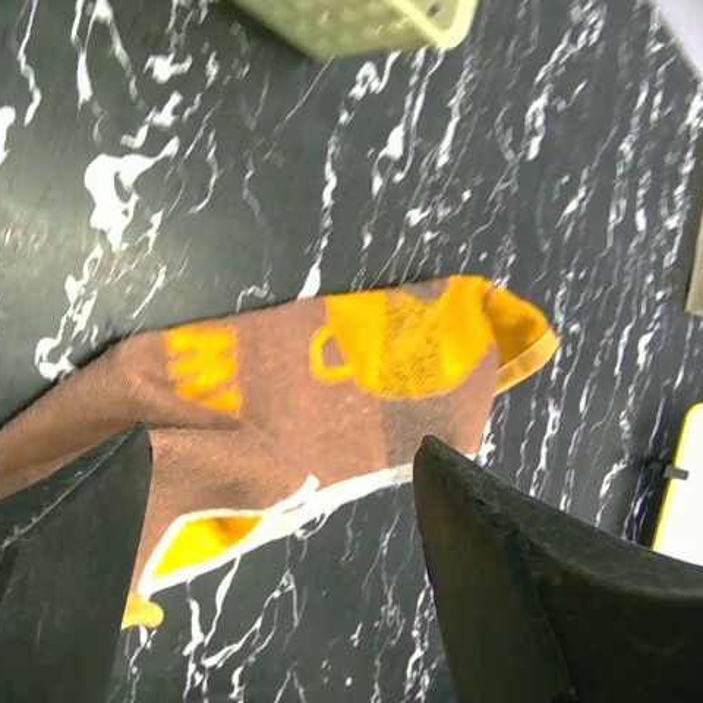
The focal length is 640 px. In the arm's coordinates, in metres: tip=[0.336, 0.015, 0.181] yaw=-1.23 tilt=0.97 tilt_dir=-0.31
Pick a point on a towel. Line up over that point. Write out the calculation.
Towel: pixel (290, 396)
Going straight down, the gripper lands at: (36, 357)
Error right in the image ≈ 0.135 m
Error up in the image ≈ -0.035 m
Image right, in the arm's axes = (cos(yaw), sin(yaw)) = (cos(-1.23), sin(-1.23)) = (0.334, -0.942)
Image up, in the arm's axes = (-sin(yaw), cos(yaw)) = (0.942, 0.334)
Move = error right × image right + error up × image up = 0.135 × (0.334, -0.942) + (-0.035) × (0.942, 0.334) = (0.012, -0.139) m
Target = tip + move = (0.336, 0.015) + (0.012, -0.139) = (0.348, -0.124) m
Distance to move = √(0.012² + (-0.139)²) = 0.140 m
Lined up before moving (within 0.02 m)? 0.140 ≥ 0.02, so no
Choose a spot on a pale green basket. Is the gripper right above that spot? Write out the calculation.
Pale green basket: pixel (334, 28)
Going straight down, the gripper lands at: (36, 357)
Error right in the image ≈ 0.132 m
Error up in the image ≈ 0.148 m
Image right, in the arm's axes = (cos(yaw), sin(yaw)) = (cos(-1.23), sin(-1.23)) = (0.334, -0.942)
Image up, in the arm's axes = (-sin(yaw), cos(yaw)) = (0.942, 0.334)
Move = error right × image right + error up × image up = 0.132 × (0.334, -0.942) + 0.148 × (0.942, 0.334) = (0.184, -0.075) m
Target = tip + move = (0.336, 0.015) + (0.184, -0.075) = (0.520, -0.060) m
Distance to move = √(0.184² + (-0.075)²) = 0.199 m
Lined up (within 0.02 m)? 0.199 ≥ 0.02, so no
